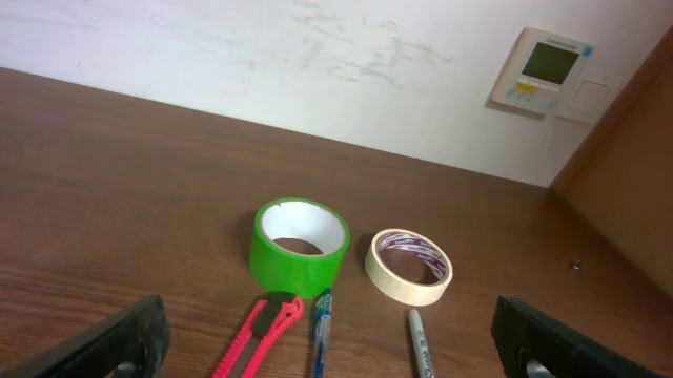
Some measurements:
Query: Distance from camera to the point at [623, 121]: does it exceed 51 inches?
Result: no
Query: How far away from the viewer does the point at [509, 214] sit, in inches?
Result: Approximately 22.2 inches.
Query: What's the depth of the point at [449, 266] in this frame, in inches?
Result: Looks like 14.2 inches.
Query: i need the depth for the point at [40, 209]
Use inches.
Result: Estimated at 12.5 inches.
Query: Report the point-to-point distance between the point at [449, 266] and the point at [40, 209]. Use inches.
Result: About 16.0 inches, straight-line.
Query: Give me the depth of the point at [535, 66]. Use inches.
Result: Around 22.4 inches.
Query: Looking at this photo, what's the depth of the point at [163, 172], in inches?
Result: Somewhere near 16.4 inches.
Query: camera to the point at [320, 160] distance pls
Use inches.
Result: It's about 21.7 inches away.
